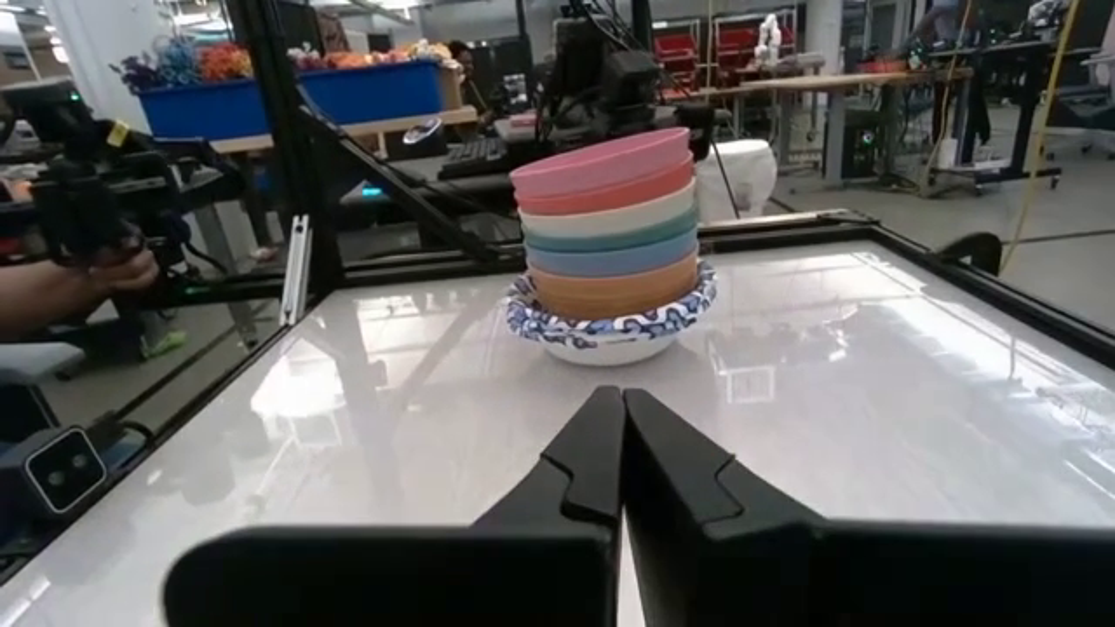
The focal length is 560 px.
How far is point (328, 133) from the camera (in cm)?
70.4
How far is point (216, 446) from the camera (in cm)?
46.0
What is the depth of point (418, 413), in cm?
47.6
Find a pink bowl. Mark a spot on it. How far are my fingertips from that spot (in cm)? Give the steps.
Where the fingertips would meet: at (619, 413), depth: about 10.9 cm
Pink bowl: at (600, 166), depth: about 43.8 cm
Forward = object depth - fingertip depth = 43.8 - 10.9 = 32.9 cm
Right of the fingertips: about 1.7 cm
Down from the fingertips: about -13.6 cm
Distance = sqrt(forward^2 + right^2 + down^2) = sqrt(32.9^2 + 1.7^2 + (-13.6)^2) = 35.6 cm
